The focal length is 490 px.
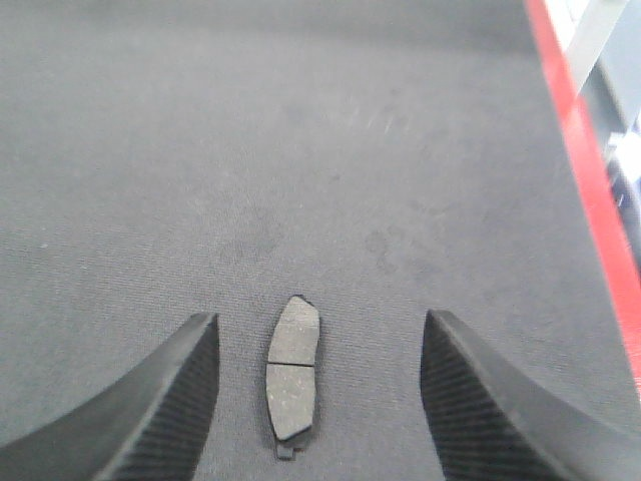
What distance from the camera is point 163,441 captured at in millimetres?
81

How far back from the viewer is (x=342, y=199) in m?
0.445

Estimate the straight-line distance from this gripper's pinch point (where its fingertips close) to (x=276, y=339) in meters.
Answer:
0.238

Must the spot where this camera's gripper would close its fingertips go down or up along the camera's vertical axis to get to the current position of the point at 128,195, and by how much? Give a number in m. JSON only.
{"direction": "up", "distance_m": 0.056}

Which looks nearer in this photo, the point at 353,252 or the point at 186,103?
the point at 353,252

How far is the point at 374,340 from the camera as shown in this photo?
14.11 inches

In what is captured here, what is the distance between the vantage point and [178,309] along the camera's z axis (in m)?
0.369

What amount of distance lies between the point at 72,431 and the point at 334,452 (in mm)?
269

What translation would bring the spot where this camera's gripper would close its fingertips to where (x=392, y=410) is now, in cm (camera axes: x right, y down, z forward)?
(4.8, 9.2, 20.7)

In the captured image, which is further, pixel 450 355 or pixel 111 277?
pixel 111 277

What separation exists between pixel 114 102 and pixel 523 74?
1.499 ft

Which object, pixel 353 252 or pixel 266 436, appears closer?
pixel 266 436

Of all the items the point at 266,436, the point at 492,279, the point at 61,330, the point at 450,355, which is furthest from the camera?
the point at 492,279

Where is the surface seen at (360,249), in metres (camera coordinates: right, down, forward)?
(0.034, 0.020, 0.411)

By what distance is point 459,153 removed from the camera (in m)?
0.490

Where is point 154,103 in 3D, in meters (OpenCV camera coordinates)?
(-0.171, -0.128, 0.522)

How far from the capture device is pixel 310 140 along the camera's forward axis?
494 mm

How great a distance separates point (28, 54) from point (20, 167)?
19.0 cm

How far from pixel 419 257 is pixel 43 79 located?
17.32 inches

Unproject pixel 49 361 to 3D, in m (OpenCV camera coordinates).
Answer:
(-0.183, 0.093, 0.341)

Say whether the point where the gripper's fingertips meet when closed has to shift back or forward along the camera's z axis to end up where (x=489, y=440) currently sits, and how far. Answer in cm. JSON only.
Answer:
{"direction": "back", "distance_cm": 4.0}

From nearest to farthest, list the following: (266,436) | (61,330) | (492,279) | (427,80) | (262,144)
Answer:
(266,436) → (61,330) → (492,279) → (262,144) → (427,80)

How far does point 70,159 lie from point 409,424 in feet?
1.222

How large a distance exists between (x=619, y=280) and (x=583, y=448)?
0.393 m

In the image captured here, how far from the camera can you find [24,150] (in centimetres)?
46.8

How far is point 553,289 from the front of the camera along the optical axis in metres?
0.391

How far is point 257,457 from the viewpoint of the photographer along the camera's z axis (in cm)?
30.8
